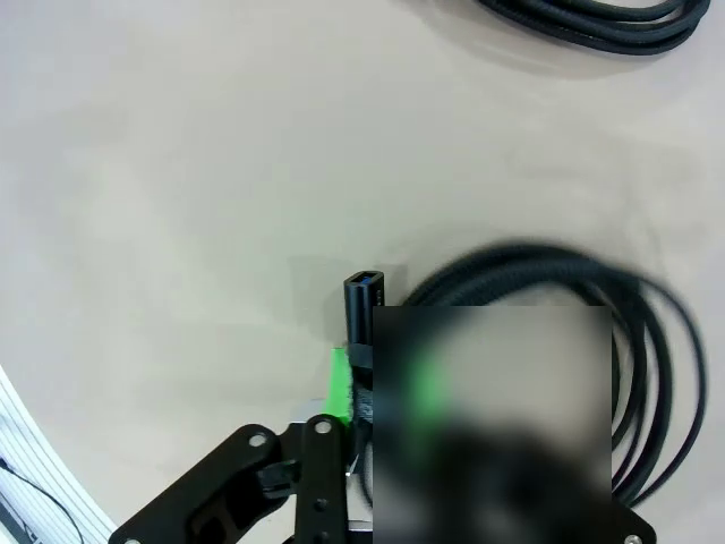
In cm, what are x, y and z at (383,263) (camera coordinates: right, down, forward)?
(0.7, -0.7, 14.9)

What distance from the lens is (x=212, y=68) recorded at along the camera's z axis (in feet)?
0.46

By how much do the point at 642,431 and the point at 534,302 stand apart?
9.0 cm

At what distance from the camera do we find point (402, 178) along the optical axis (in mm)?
142

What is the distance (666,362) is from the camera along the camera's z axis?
140mm

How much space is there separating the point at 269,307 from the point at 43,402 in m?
0.17

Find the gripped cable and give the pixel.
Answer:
(640, 375)

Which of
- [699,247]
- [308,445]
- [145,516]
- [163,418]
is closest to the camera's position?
[145,516]

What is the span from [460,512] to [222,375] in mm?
121

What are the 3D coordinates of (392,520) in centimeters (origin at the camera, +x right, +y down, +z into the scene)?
(0.6, 5.1, 7.8)

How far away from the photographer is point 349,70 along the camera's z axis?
0.14 metres

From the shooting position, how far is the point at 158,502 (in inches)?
3.00

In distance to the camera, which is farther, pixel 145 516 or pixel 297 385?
pixel 297 385

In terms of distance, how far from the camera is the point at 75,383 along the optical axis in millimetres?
179

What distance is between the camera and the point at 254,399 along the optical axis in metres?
0.17

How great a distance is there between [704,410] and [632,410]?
5.1cm

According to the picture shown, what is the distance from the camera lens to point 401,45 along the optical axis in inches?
5.17
